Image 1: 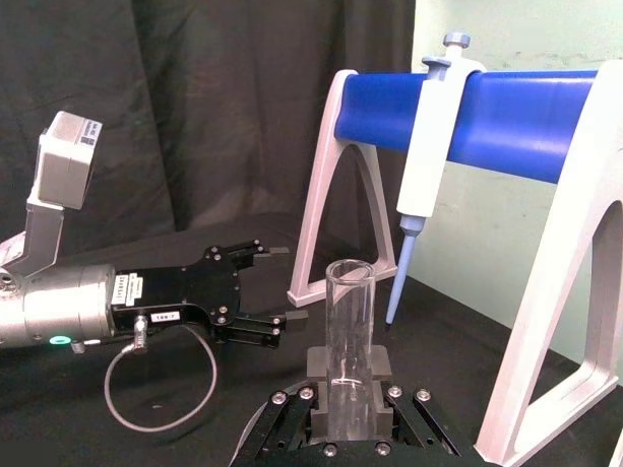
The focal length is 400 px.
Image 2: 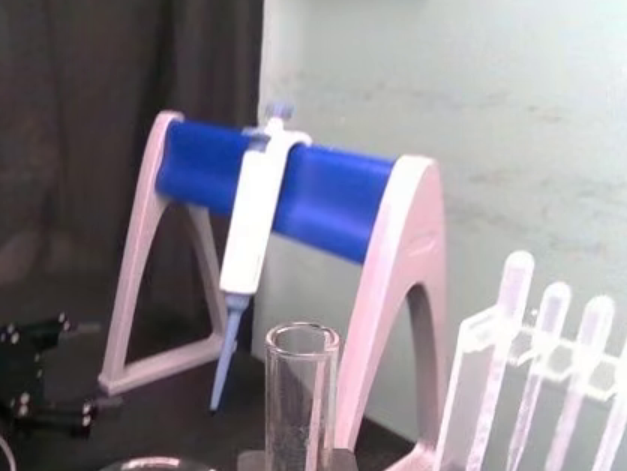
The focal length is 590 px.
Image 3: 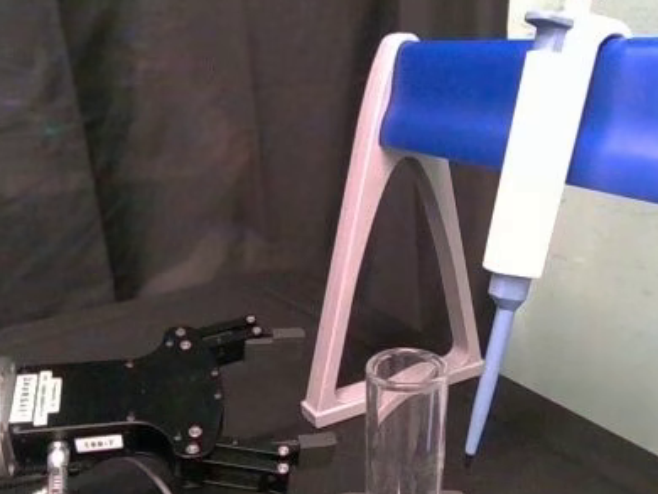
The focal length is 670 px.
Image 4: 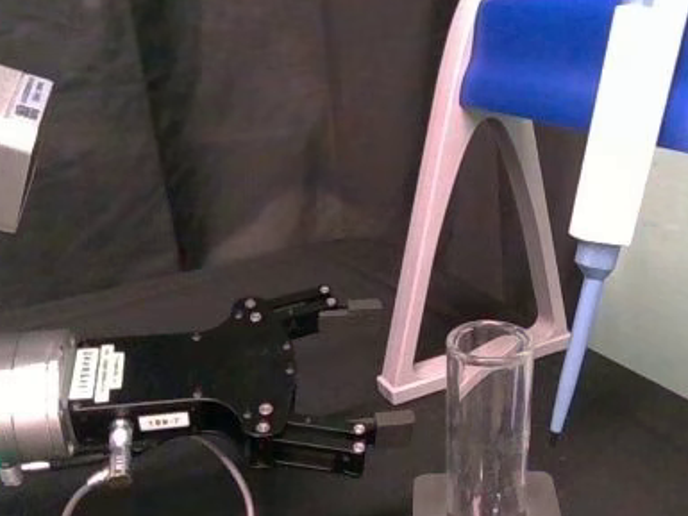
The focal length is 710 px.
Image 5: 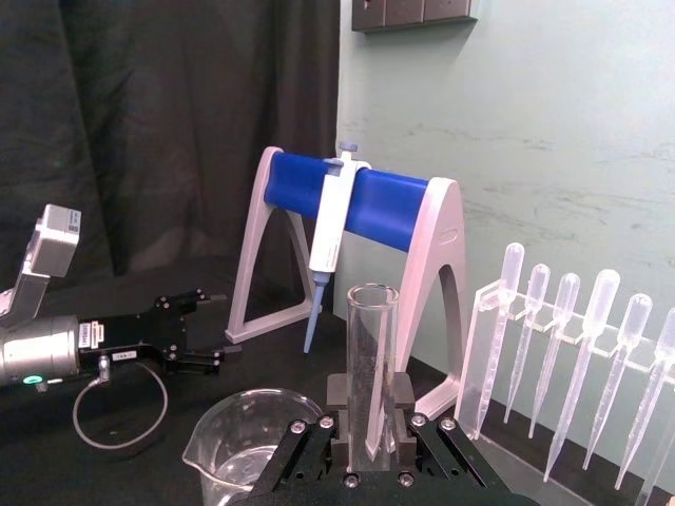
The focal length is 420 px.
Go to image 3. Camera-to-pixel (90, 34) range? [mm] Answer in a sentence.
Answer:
It's roughly 671 mm from the lens.
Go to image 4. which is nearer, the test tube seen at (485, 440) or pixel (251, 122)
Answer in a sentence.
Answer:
I'd say the test tube seen at (485, 440).
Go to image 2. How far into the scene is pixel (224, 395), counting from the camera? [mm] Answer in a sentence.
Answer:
It's roughly 599 mm from the lens.
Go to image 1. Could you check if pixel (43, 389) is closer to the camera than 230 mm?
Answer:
No.
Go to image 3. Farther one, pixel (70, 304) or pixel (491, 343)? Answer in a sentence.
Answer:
Pixel (70, 304) is more distant.
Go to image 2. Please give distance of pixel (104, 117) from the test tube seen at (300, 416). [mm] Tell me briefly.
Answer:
About 798 mm apart.
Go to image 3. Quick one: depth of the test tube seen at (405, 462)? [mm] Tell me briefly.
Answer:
About 129 mm from the camera.
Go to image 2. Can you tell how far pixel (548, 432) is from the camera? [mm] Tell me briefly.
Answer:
Roughly 783 mm.
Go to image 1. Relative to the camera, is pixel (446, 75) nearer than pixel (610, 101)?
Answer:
No.
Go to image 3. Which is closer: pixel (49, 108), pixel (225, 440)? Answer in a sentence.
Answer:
The closer one is pixel (225, 440).
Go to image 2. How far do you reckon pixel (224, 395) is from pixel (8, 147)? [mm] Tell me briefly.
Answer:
Roughly 459 mm in a straight line.
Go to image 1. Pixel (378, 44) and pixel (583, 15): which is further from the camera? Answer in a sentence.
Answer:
My answer is pixel (378, 44).
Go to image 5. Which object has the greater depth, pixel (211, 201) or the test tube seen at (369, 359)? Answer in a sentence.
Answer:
Pixel (211, 201) lies farther out.
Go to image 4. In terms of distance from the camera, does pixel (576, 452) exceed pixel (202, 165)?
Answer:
No.
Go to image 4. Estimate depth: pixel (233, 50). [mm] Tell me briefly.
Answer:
Approximately 724 mm.
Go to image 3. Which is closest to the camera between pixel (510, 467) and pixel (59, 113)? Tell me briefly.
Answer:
Should be pixel (510, 467).
